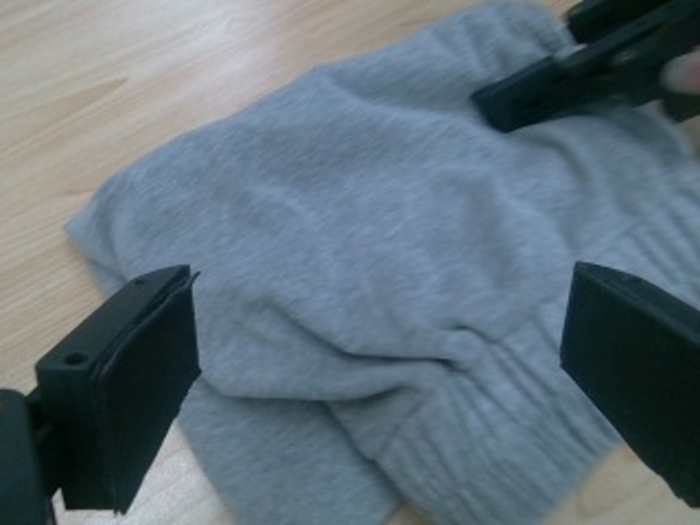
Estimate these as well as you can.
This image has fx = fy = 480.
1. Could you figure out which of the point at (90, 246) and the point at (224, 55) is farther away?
the point at (224, 55)
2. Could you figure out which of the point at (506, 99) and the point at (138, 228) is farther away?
the point at (506, 99)
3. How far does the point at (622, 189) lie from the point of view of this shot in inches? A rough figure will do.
approx. 8 inches
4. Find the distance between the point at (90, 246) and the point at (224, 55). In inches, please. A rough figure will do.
approx. 5 inches
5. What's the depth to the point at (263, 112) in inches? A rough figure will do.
approx. 8 inches
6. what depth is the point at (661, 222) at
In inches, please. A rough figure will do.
approx. 8 inches
